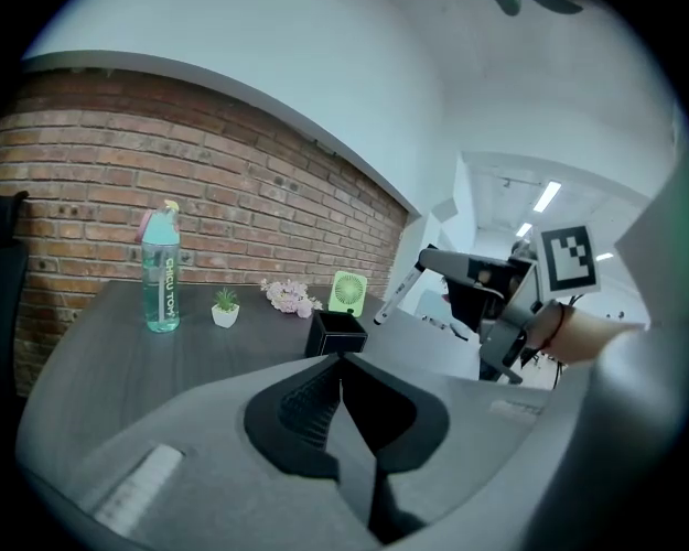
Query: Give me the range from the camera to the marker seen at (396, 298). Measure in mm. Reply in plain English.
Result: Relative to the camera, the marker seen at (396, 298) sits at a depth of 234 mm.
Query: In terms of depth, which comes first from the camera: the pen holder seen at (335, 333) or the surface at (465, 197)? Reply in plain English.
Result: In this photo, of the pen holder seen at (335, 333) and the surface at (465, 197), the one closer to the camera is the pen holder seen at (335, 333).
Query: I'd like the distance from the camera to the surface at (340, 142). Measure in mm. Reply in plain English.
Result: In this image, the depth of the surface at (340, 142) is roughly 579 mm.
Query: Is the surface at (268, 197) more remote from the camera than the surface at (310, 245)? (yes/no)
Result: No
